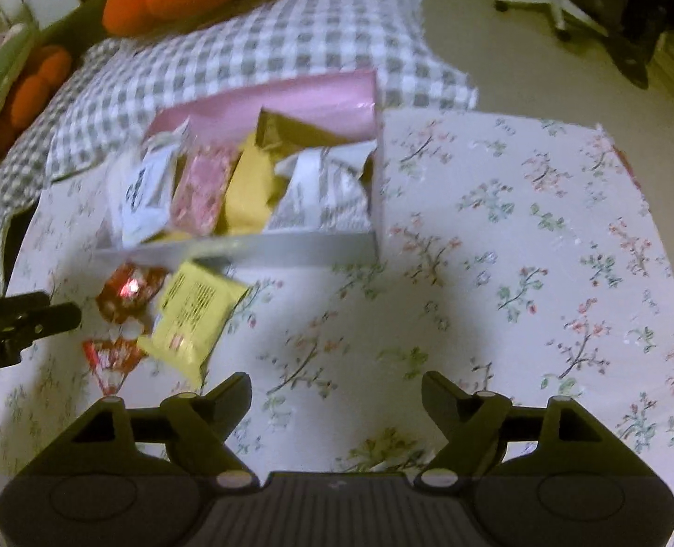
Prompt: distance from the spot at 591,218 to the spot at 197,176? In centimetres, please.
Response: 32.1 cm.

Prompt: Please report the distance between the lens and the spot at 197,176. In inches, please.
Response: 9.1 in.

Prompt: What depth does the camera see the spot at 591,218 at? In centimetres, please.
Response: 23.9 cm.

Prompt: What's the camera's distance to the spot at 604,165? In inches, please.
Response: 10.4 in.

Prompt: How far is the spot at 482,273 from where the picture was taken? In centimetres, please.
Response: 23.3 cm.

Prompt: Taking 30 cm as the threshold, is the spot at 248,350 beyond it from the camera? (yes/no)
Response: No.

